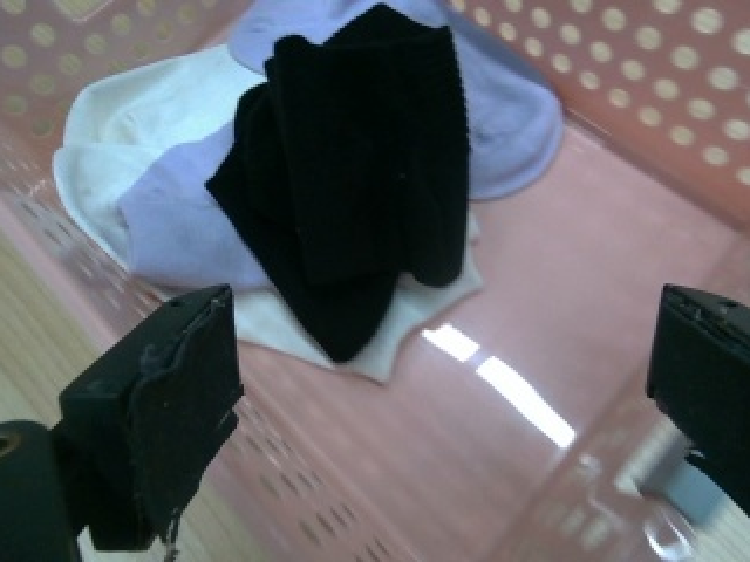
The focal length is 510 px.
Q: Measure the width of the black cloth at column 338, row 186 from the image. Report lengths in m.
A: 0.103
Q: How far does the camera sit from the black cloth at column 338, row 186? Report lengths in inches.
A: 7.5
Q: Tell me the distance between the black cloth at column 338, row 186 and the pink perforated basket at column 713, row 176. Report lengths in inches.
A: 6.0
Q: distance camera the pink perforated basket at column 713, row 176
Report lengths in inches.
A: 8.2
